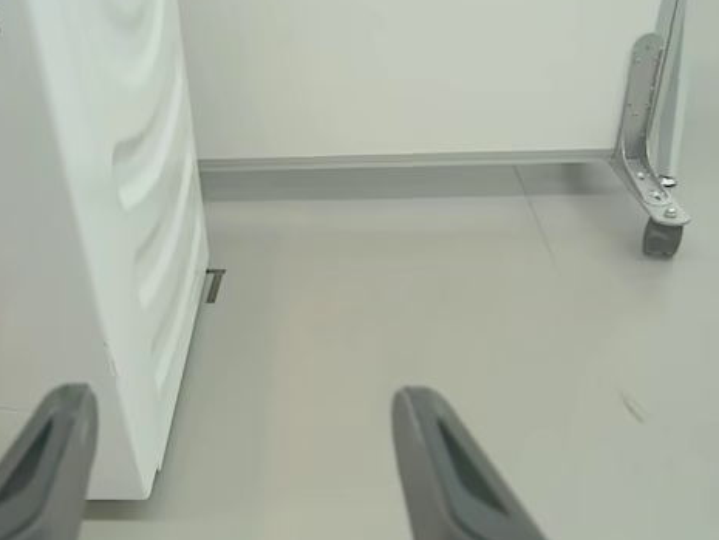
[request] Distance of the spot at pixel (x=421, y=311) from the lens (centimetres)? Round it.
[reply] 95 cm
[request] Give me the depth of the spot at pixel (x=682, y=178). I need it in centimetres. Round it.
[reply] 125 cm
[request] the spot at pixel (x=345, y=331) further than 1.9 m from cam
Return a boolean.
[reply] False
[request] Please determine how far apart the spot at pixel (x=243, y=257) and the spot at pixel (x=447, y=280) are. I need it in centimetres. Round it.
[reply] 28 cm
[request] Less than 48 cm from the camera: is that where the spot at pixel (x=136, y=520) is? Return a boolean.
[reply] False
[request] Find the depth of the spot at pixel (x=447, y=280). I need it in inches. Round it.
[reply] 40 in
